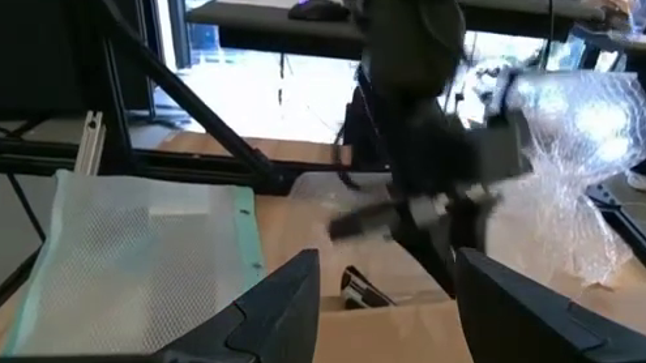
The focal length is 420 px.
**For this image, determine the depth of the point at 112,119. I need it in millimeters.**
603 mm.

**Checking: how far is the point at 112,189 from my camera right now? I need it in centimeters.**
52.6 cm.

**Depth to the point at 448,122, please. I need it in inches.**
11.0 in.

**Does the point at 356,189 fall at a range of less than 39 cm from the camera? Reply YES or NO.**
NO.

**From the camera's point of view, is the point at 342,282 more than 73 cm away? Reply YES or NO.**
NO.

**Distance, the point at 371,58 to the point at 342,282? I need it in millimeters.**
275 mm.

